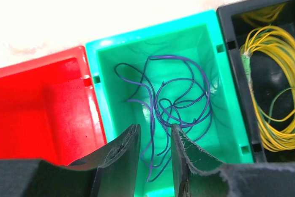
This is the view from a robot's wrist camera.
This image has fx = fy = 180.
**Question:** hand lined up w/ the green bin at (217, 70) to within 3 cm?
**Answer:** no

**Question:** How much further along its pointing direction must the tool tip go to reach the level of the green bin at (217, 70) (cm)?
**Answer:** 4.2 cm ahead.

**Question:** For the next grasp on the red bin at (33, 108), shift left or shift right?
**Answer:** The red bin at (33, 108)? left.

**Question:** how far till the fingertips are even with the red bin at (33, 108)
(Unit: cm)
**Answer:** I'd say 6.2 cm.

